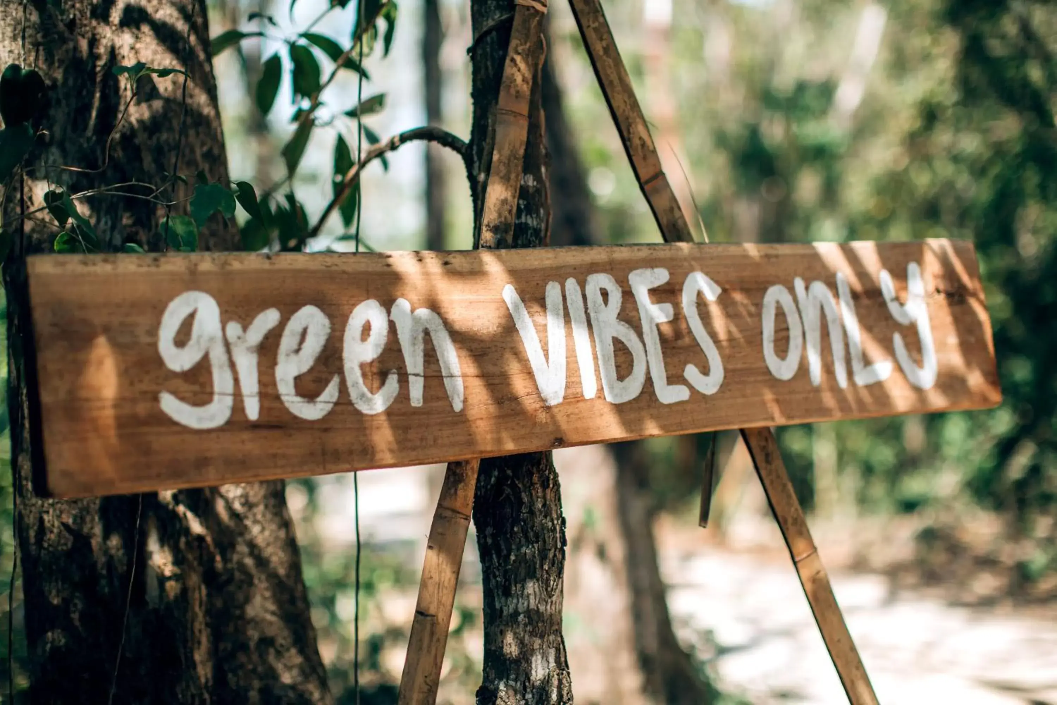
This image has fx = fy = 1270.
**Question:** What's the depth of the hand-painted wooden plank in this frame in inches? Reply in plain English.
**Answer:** It's 41.0 inches away.

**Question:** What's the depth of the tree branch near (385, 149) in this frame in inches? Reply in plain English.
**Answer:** It's 51.7 inches away.

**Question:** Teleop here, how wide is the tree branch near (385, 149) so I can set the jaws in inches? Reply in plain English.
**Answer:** Roughly 0.5 inches.

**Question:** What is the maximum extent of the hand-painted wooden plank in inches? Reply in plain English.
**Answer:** Looks like 30.2 inches.

